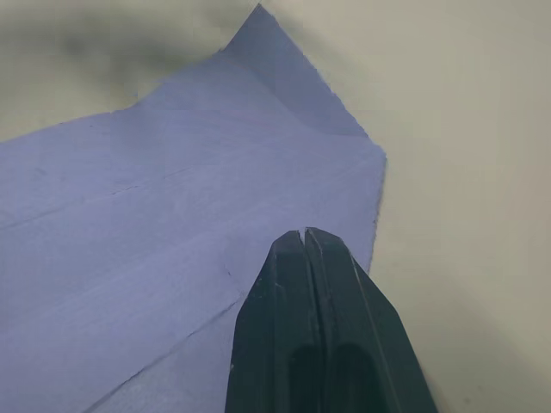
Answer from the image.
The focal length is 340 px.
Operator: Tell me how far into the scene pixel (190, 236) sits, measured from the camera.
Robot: 0.109 m
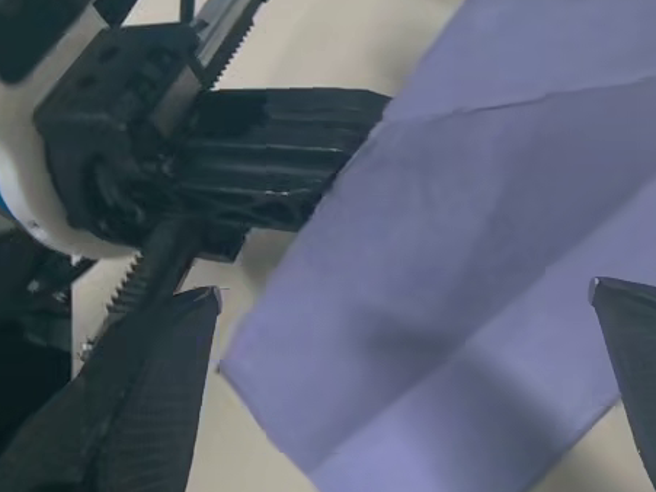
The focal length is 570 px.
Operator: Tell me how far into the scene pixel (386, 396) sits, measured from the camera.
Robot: 0.146 m
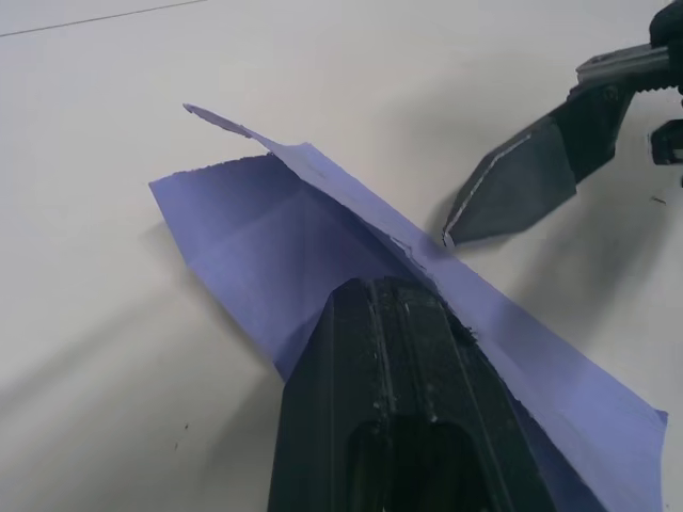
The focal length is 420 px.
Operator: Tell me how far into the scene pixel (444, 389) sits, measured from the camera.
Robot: 0.058 m
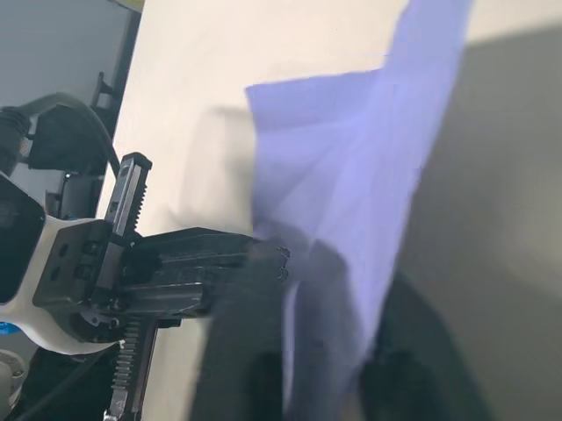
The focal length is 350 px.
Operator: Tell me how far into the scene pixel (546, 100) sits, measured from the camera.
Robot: 0.093 m
